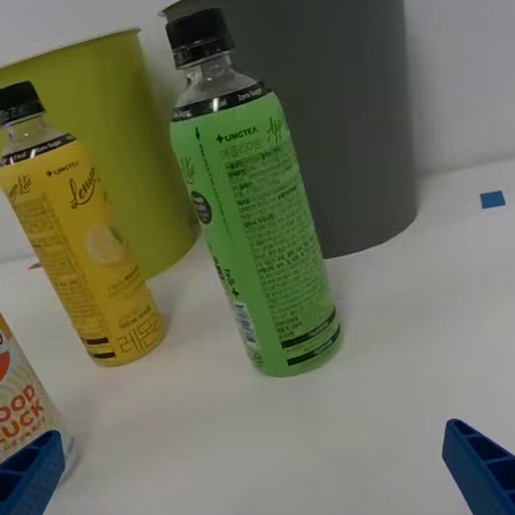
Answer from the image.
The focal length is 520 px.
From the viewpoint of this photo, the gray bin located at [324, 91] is 38.5 centimeters away.
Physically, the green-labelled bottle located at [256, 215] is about 19.3 centimeters in length.
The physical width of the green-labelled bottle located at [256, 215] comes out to 6.0 centimeters.
